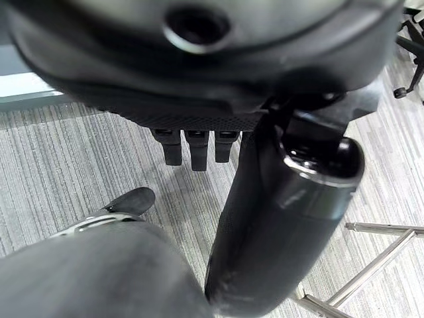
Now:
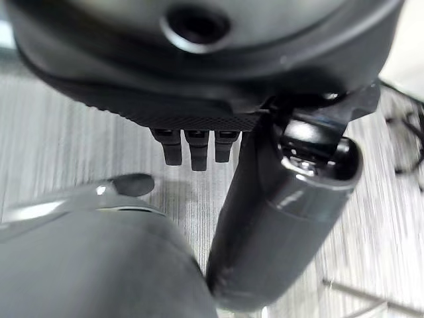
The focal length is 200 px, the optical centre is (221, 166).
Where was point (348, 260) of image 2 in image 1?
[365, 197]
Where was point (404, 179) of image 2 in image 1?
[404, 97]
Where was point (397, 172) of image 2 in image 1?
[395, 92]
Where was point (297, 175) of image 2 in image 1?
moved
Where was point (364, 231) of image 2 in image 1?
[375, 164]
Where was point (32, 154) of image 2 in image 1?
[26, 208]
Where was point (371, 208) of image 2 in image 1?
[377, 138]
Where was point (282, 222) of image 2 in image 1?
on the gripper
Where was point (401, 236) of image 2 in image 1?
[413, 155]
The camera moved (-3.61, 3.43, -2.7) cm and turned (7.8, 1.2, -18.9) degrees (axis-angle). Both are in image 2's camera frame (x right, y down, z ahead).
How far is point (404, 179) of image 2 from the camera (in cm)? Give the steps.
Match in image 1: (404, 97)
Lens distortion: small
With the camera's turn undone = (404, 97) rotated by (-7.8, -1.2, 18.9) degrees = (401, 186)
Parallax in y = 186 - 179 = 7 px, too small to triangulate
Depth ≈ 115.1 cm
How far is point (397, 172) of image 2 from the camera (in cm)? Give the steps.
Match in image 1: (395, 92)
Lens distortion: small
With the camera's turn undone = (395, 92) rotated by (-7.8, -1.2, 18.9) degrees = (394, 179)
Parallax in y = 179 - 172 = 7 px, too small to triangulate
Depth ≈ 113.4 cm
